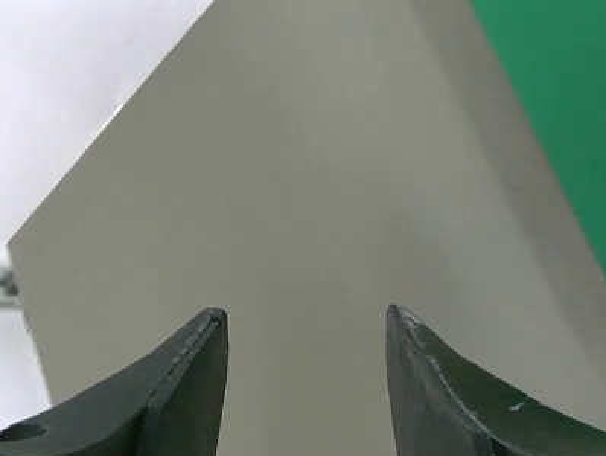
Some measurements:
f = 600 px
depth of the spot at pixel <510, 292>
25.8 cm
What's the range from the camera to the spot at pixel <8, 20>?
32.8 cm
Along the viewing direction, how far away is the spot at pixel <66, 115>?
41.0 cm
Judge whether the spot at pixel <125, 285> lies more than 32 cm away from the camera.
yes
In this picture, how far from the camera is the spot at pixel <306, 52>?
33.2 cm
